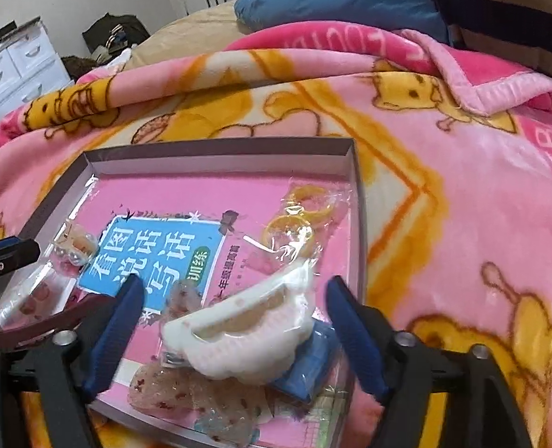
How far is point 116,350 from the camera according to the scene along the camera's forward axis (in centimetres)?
7.3

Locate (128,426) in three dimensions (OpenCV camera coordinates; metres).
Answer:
(-0.069, 0.104, 0.105)

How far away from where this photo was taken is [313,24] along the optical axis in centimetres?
35.5

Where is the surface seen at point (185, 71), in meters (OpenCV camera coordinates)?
(-0.120, -0.212, 0.346)

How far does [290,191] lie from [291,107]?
144 mm

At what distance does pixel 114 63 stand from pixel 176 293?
2.871ft

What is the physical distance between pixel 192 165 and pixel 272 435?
0.796 feet

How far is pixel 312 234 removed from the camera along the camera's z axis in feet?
0.66

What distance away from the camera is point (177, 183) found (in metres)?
0.27

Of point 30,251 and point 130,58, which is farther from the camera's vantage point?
point 130,58

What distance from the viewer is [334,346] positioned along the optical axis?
136 millimetres

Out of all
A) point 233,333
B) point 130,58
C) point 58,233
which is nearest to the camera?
point 233,333

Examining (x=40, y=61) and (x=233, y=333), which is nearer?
(x=233, y=333)

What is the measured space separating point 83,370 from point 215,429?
0.288ft

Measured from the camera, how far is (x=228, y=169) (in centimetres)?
26.8

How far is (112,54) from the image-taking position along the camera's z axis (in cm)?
137.1

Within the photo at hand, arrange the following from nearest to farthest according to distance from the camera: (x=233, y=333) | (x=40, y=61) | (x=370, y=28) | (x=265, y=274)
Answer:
(x=233, y=333), (x=265, y=274), (x=370, y=28), (x=40, y=61)

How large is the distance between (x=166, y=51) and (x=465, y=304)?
2.866 feet

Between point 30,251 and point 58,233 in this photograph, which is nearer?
point 30,251

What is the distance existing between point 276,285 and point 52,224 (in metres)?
0.28

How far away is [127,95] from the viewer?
0.36 meters

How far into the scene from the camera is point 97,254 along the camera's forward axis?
22.4 cm

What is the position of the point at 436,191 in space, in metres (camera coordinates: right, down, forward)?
(0.138, -0.025, 0.219)
